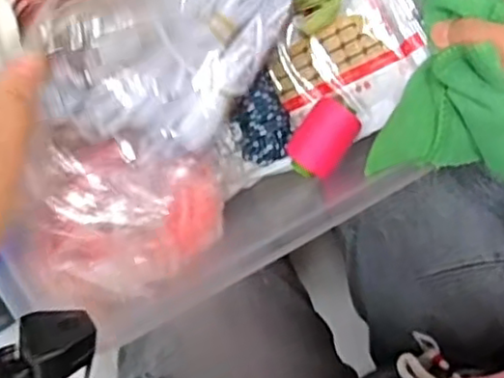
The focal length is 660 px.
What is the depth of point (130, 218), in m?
0.384
